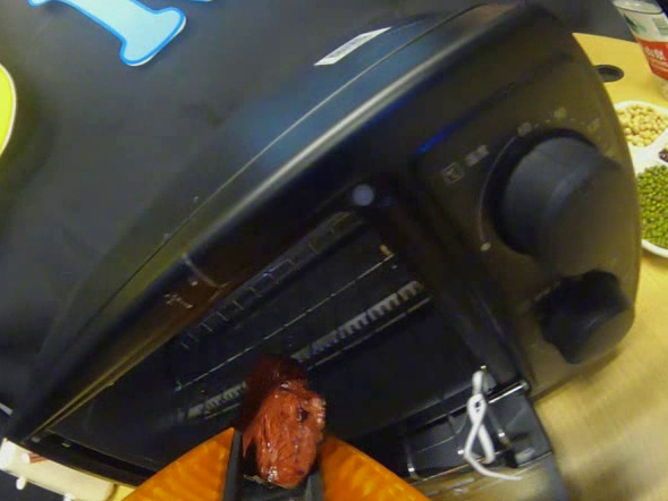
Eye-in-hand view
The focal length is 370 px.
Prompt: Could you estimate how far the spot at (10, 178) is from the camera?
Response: Close to 409mm.

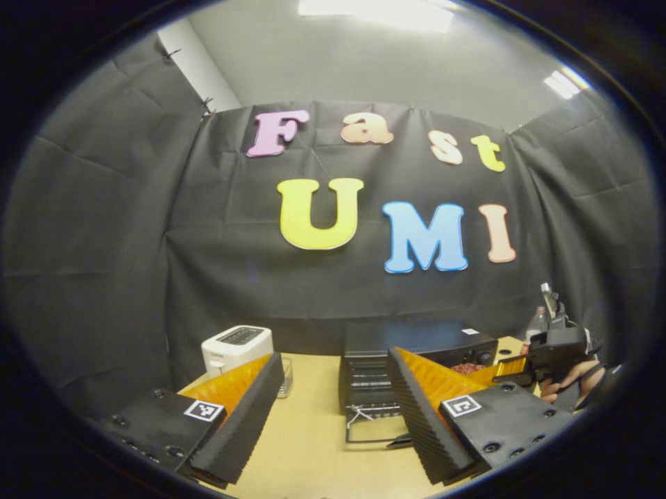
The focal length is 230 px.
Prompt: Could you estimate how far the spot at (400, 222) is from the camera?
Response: Close to 870mm.

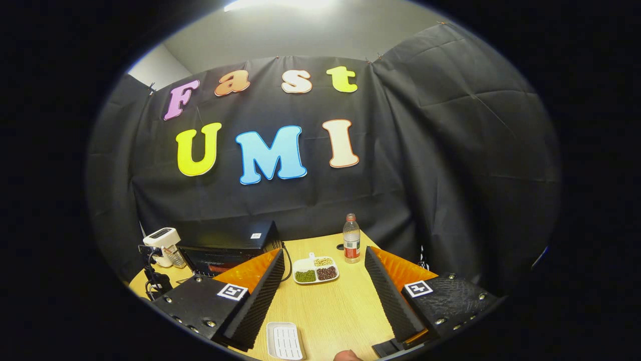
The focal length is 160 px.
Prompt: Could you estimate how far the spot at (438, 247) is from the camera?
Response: Close to 607mm.

